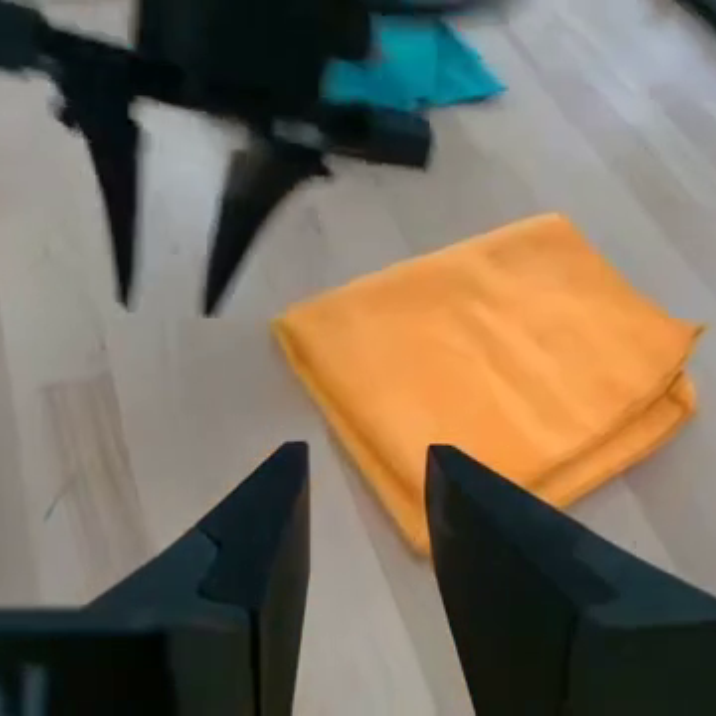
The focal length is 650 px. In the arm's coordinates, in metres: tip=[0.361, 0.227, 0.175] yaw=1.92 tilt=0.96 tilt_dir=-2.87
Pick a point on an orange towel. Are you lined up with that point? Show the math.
Orange towel: pixel (492, 349)
Spot straight below the gripper: (294, 661)
Gap right in the picture ≈ 0.108 m
Gap up in the picture ≈ 0.164 m
Picture right, in the arm's axes = (cos(yaw), sin(yaw)) = (cos(1.92), sin(1.92)) = (-0.342, 0.940)
Picture up, in the arm's axes = (-sin(yaw), cos(yaw)) = (-0.940, -0.342)
Move = gap right * picture right + gap up * picture up = 0.108 * (-0.342, 0.940) + 0.164 * (-0.940, -0.342) = (-0.191, 0.045) m
Goal = tip + move = (0.361, 0.227) + (-0.191, 0.045) = (0.170, 0.272) m
Length of the move = sqrt((-0.191)^2 + 0.045^2) = 0.196 m
Lined up (within 0.02 m)? 0.196 >= 0.02, so no
